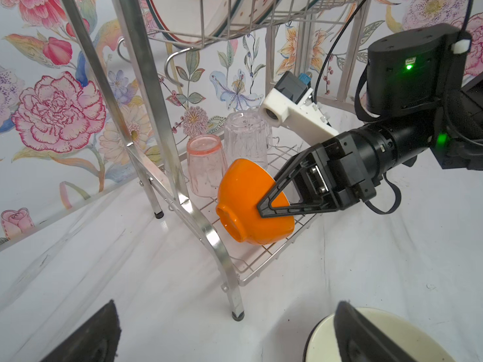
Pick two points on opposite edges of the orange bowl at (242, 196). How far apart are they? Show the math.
Physical span ≈ 10.1 cm
Edges: (229, 166), (269, 243)
Span in the image = √((269 - 229)² + (243 - 166)²) = 87 px
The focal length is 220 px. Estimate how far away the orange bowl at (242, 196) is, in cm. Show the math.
Distance from the camera = focal length · physical span / span in the image = 220 · 10.1 / 87 = 25.5 cm
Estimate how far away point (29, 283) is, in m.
0.349
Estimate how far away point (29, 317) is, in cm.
31.1
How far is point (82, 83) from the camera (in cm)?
42.9
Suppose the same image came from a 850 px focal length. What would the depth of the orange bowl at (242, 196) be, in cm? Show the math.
Distance from the camera = focal length · physical span / span in the image = 850 · 10.1 / 87 = 98.7 cm
